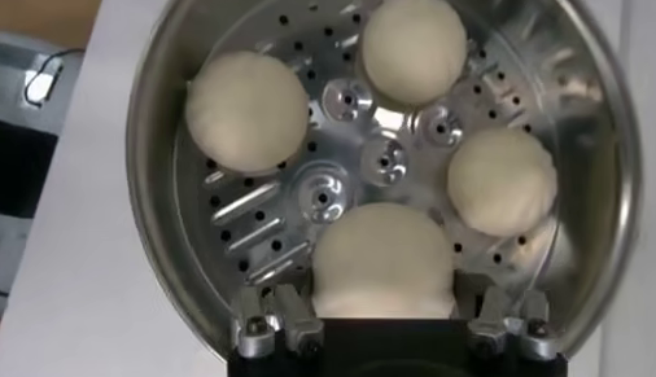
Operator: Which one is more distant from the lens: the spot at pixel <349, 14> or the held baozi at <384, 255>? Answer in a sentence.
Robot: Checking the spot at pixel <349, 14> against the held baozi at <384, 255>, the farther from the camera turns out to be the spot at pixel <349, 14>.
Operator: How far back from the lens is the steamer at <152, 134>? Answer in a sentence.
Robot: Measured from the camera, the steamer at <152, 134> is 23.8 cm away.
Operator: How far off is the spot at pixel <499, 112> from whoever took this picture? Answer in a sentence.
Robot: Looking through the camera, the spot at pixel <499, 112> is about 30.1 cm away.
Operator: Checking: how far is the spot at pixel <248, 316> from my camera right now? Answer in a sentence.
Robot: The camera sees the spot at pixel <248, 316> at a depth of 15.4 cm.
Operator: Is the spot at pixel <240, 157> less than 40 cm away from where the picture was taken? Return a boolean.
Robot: True
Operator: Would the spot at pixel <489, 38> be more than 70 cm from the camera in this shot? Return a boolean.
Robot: False
